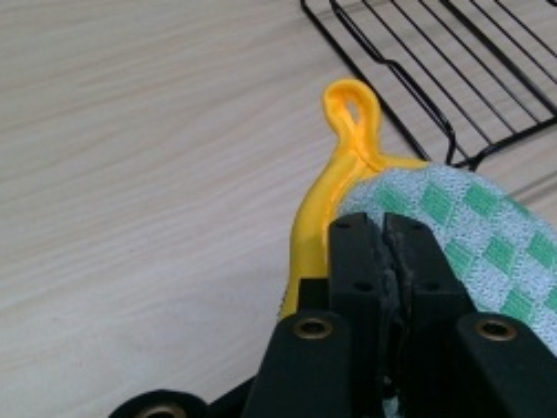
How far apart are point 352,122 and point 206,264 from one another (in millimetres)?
125

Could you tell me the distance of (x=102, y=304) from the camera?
24.2 centimetres

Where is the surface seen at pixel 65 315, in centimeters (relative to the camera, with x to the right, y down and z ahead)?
(-10.1, 5.1, 24.0)

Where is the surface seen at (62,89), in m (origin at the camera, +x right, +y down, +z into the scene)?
(-0.134, -0.075, 0.321)

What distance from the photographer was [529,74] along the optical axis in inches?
12.81

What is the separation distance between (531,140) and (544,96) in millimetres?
42

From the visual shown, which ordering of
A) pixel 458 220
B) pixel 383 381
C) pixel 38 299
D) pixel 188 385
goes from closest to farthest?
1. pixel 383 381
2. pixel 458 220
3. pixel 188 385
4. pixel 38 299

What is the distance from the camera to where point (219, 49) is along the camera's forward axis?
0.340 metres

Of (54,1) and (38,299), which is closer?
(38,299)

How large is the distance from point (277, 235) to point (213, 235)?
0.111ft

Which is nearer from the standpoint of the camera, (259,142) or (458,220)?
(458,220)

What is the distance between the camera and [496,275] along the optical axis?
0.397 ft

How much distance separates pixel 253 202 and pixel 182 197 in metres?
0.039

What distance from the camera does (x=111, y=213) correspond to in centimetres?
27.1

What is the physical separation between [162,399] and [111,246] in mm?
209

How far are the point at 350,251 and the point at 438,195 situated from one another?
0.175 ft

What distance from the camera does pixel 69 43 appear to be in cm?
34.5

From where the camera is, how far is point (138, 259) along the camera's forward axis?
0.255m

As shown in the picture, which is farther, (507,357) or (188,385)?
(188,385)

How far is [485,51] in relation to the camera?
0.338m

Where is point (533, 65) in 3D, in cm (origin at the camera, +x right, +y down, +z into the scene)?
(18.4, -10.4, 33.0)

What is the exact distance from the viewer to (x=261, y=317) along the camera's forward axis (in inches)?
9.30

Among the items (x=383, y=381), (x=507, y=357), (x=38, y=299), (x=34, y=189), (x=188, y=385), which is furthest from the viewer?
(x=34, y=189)
